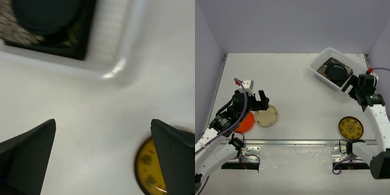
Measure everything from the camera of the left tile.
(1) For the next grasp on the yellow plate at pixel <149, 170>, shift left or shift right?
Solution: Right
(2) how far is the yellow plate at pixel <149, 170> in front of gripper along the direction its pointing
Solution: Around 15 mm
